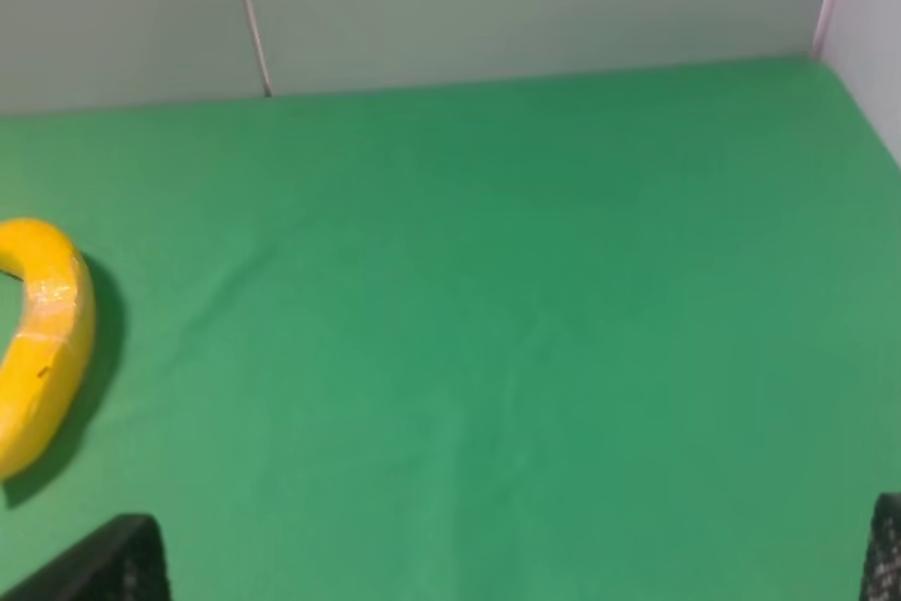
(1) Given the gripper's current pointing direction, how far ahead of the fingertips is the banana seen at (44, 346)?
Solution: ~31.8 centimeters.
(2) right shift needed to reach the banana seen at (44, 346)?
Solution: Nope.
